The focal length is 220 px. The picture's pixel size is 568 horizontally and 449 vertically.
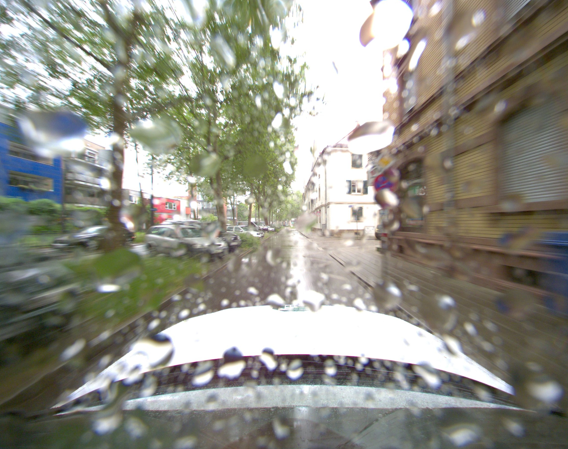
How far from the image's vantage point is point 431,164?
6.42 meters

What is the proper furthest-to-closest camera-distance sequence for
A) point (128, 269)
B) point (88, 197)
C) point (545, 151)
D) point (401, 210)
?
point (88, 197), point (401, 210), point (128, 269), point (545, 151)

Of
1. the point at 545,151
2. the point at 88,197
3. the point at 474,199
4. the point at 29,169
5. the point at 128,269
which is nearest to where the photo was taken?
the point at 545,151

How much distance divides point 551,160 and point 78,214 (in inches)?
1323

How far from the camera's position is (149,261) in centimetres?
661

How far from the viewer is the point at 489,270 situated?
15.3 feet

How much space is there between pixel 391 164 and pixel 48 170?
3371 centimetres

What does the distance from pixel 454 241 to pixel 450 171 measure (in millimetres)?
1845

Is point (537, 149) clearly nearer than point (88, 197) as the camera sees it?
Yes

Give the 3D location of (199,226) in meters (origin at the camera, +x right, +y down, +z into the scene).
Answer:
(-3.25, 0.07, 8.37)

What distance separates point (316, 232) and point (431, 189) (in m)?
26.5

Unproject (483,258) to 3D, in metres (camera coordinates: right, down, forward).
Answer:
(4.46, 0.76, 4.78)

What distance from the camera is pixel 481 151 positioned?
485cm

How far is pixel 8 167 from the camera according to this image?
20.2m

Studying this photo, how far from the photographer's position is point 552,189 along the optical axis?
11.8 ft

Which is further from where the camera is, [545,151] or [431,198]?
[431,198]

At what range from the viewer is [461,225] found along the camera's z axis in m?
5.45

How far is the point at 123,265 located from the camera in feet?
19.5

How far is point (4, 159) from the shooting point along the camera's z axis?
19.8 metres

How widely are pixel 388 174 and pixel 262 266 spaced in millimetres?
5015

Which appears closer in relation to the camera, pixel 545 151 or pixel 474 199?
pixel 545 151

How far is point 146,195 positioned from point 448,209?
50359 millimetres

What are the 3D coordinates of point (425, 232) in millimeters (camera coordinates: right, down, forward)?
(4460, 262, 6765)
